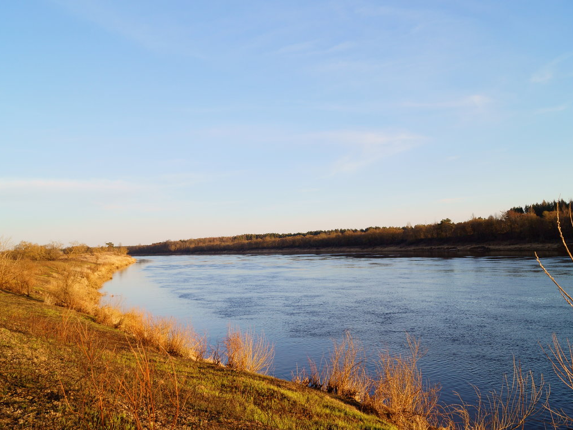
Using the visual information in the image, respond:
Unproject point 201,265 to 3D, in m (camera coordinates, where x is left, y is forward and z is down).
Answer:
(16.04, 79.12, 9.51)

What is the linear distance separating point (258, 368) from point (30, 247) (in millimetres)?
49109

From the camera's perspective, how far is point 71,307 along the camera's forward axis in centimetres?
1700

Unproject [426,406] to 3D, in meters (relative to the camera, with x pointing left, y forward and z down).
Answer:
(-3.18, 9.61, 4.36)

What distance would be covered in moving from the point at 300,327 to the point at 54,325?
10.1 metres

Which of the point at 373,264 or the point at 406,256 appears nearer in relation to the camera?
the point at 373,264

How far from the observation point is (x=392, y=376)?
984cm

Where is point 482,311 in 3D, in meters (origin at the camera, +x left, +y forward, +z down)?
(-9.55, 20.61, 4.70)

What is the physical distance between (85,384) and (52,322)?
6.03 meters

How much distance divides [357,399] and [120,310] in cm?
1370

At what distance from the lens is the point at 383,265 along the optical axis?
51.8 metres

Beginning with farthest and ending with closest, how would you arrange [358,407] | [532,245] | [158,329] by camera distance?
[532,245]
[158,329]
[358,407]

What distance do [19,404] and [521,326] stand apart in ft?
57.3

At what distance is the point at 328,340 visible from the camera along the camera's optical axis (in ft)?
52.1

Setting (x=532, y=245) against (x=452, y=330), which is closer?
(x=452, y=330)

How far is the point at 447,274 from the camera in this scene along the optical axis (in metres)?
36.9

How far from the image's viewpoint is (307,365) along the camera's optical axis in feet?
42.4

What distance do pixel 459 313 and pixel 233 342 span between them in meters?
13.3

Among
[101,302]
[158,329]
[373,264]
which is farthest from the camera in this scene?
[373,264]

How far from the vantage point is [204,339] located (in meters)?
16.3

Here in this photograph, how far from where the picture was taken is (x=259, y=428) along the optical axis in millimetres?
6485

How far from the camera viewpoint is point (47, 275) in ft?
99.6

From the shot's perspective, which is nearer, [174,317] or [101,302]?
[174,317]
